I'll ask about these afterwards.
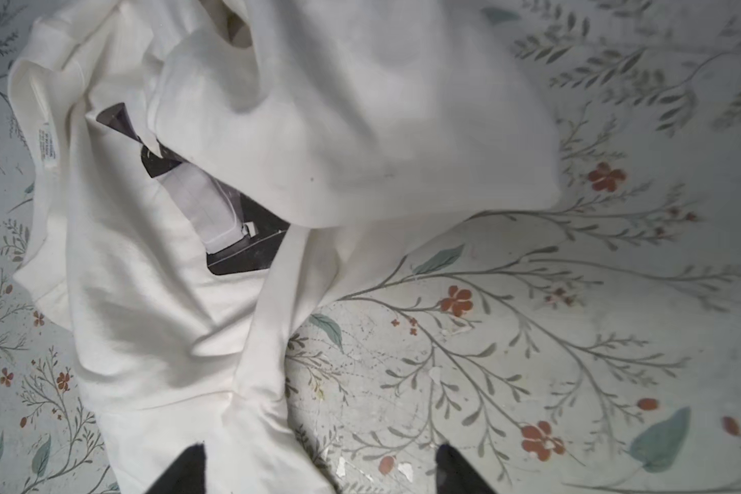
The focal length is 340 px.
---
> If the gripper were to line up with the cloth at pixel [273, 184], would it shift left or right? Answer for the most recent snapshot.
Hmm, left.
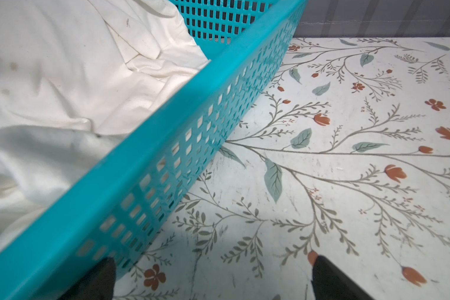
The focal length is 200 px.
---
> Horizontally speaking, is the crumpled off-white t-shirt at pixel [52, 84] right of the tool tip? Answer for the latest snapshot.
no
